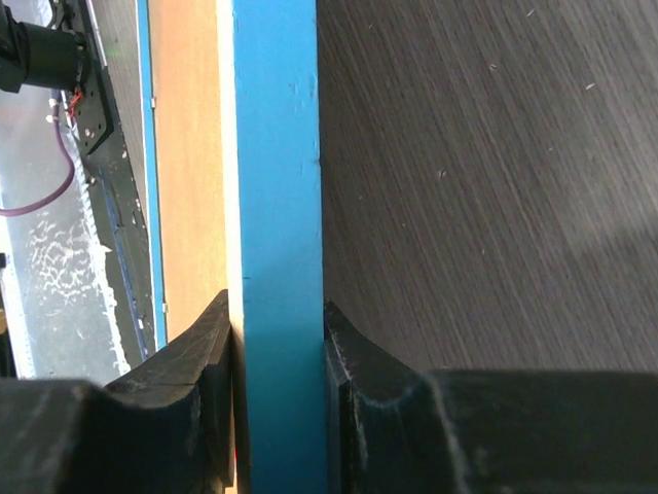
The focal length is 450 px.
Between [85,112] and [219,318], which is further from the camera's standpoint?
[85,112]

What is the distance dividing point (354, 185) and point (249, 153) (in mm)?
180

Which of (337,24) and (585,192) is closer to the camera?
(585,192)

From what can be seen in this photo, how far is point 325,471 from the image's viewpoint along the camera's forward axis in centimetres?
10.4

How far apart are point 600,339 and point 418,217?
0.099m

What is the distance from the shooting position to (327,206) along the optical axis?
0.935 feet

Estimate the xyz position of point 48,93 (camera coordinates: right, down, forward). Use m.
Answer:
(-0.377, -0.207, 0.566)

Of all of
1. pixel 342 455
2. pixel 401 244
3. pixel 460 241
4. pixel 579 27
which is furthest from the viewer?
pixel 401 244

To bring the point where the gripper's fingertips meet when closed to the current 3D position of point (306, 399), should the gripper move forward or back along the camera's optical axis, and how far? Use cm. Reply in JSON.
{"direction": "back", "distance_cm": 4.7}

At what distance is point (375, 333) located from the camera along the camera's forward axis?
26.9cm

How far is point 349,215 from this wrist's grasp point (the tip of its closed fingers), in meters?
0.135

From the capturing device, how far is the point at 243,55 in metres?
0.092

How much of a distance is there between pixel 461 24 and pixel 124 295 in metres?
0.412

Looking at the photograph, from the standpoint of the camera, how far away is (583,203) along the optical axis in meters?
0.197

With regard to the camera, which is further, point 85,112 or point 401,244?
point 85,112

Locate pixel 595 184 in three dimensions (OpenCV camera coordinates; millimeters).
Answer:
(110, -26, 194)

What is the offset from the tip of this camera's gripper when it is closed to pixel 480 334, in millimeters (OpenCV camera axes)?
(92, 24, 81)

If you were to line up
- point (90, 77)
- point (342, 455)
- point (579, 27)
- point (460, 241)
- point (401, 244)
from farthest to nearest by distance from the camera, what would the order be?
point (90, 77) > point (401, 244) > point (460, 241) > point (579, 27) > point (342, 455)

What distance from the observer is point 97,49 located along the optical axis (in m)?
0.469

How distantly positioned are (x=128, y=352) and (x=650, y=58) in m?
0.494

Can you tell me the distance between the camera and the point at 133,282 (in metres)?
0.458

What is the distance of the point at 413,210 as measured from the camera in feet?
0.810

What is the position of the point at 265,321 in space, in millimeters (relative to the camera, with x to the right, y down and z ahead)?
(-14, 16, 97)

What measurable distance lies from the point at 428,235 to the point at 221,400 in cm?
17.5

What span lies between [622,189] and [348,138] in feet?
0.463

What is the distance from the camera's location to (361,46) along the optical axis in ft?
0.851

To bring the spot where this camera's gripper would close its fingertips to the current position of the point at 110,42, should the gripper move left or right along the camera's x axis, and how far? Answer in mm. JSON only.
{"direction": "left", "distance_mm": 215}
